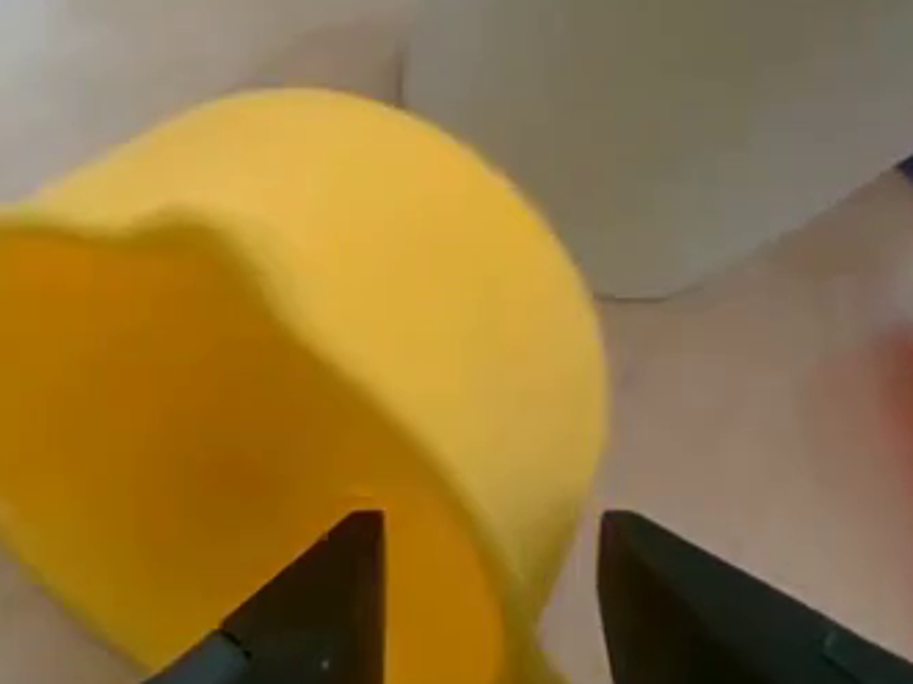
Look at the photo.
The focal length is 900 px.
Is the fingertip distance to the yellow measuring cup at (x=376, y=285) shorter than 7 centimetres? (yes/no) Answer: yes
